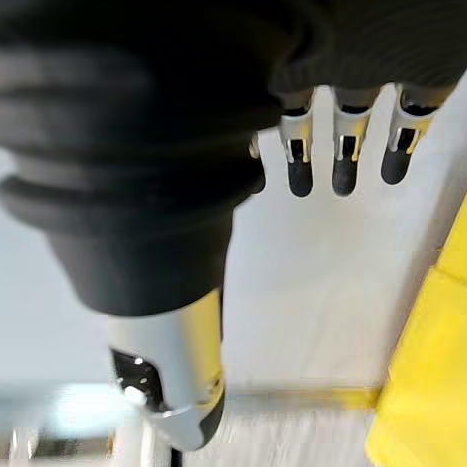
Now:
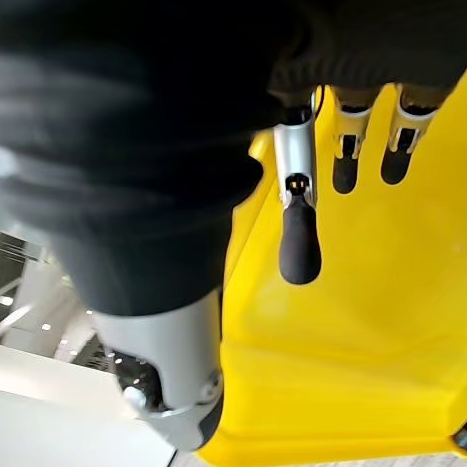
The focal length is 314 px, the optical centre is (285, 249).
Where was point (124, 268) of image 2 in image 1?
on the gripper
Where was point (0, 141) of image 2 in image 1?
on the gripper
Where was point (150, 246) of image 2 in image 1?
on the gripper
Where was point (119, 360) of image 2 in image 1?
on the gripper
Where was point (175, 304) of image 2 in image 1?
on the gripper
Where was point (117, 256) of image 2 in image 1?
on the gripper
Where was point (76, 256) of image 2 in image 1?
on the gripper
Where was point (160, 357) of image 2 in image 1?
on the gripper
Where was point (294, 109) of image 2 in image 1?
on the gripper
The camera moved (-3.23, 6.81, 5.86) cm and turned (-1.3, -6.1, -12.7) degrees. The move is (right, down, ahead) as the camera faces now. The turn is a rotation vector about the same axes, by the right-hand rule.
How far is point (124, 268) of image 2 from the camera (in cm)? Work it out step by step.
In image 1: it moves with the camera, so can't triangulate
Depth ≈ 5.8 cm
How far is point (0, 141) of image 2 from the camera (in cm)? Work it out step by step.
In image 1: it moves with the camera, so can't triangulate
Depth ≈ 4.4 cm
